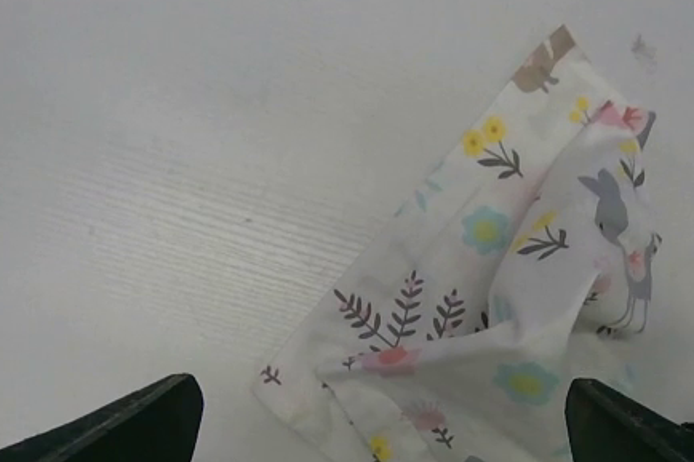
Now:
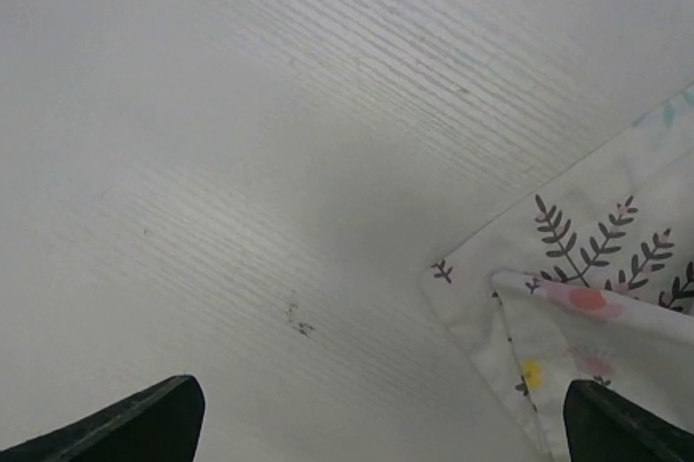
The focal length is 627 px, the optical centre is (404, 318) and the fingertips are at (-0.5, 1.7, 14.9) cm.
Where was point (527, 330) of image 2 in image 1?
[362, 407]
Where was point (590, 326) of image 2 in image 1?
[408, 381]
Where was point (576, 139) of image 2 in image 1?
[354, 237]
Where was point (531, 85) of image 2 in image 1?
[302, 203]
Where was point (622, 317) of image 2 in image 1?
[421, 356]
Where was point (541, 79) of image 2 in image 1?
[310, 197]
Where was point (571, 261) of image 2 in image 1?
[383, 337]
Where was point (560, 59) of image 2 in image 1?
[320, 179]
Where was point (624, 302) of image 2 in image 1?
[421, 346]
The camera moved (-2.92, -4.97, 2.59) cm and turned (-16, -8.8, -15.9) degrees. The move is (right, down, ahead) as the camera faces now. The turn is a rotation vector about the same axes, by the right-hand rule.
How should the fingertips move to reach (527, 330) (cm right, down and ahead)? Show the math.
In image 1: (362, 407)
Lens distortion: small
With the camera's turn undone = (362, 407) rotated by (16, 8.8, 15.9) degrees = (459, 231)
Disparity in y = 231 − 330 = -99 px
Pixels from centre = 231 − 318 = -87 px
Depth = (focal length × move down − pixels from centre × move ahead) ÷ disparity = (627 × (-4.97) − (-87) × 2.59) ÷ (-99) = (-3116.19 − (-225.33)) ÷ (-99) = -2890.86 ÷ (-99) = 29.2 cm
Right of the camera = (x − centre x) × depth ÷ focal length = (527 − 404) × 29.2 ÷ 627 = 5.7 cm
Down from the camera = (y − centre y) × depth ÷ focal length = (330 − 318) × 29.2 ÷ 627 = 0.6 cm
From the fingertips = (right, down, depth) − fingertips = (5.7, 0.6, 29.2) − (-0.5, 1.7, 14.9) = (6.2, -1.1, 14.3) cm
If I closed now, would that point be between the fingertips? no
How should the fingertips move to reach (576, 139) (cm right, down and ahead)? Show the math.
In image 1: (354, 237)
Lens distortion: small
With the camera's turn undone = (354, 237) rotated by (16, 8.8, 15.9) degrees = (502, 51)
Disparity in y = 51 − 139 = -88 px
Pixels from centre = 51 − 318 = -267 px
Depth = (focal length × move down − pixels from centre × move ahead) ÷ disparity = (627 × (-4.97) − (-267) × 2.59) ÷ (-88) = (-3116.19 − (-691.53)) ÷ (-88) = -2424.66 ÷ (-88) = 27.6 cm
Right of the camera = (x − centre x) × depth ÷ focal length = (576 − 404) × 27.6 ÷ 627 = 7.6 cm
Down from the camera = (y − centre y) × depth ÷ focal length = (139 − 318) × 27.6 ÷ 627 = -7.9 cm
From the fingertips = (right, down, depth) − fingertips = (7.6, -7.9, 27.6) − (-0.5, 1.7, 14.9) = (8.1, -9.6, 12.7) cm
If I closed now, would that point be between the fingertips? no
